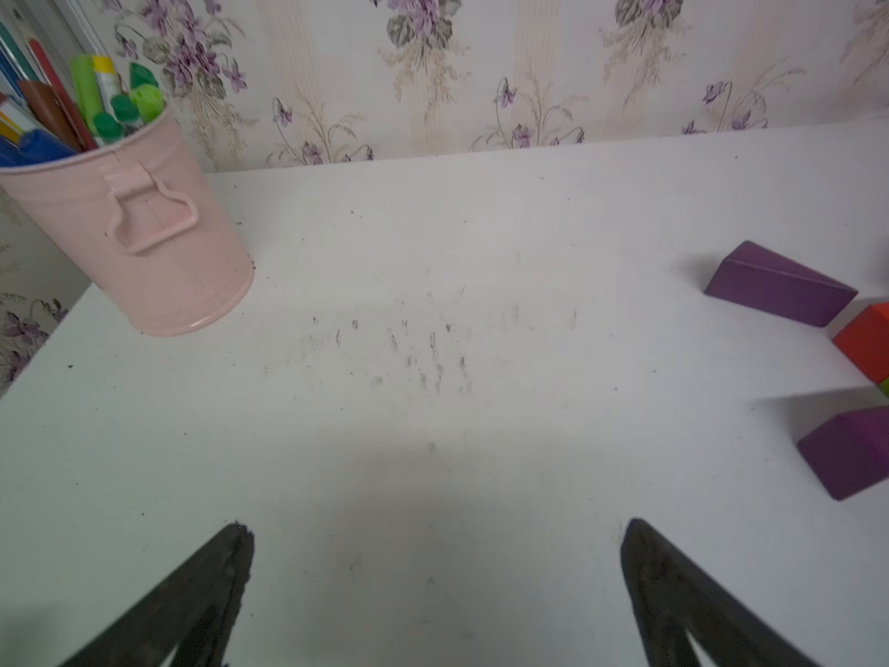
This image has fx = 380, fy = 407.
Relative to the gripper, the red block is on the right.
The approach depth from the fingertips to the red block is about 11.2 cm.
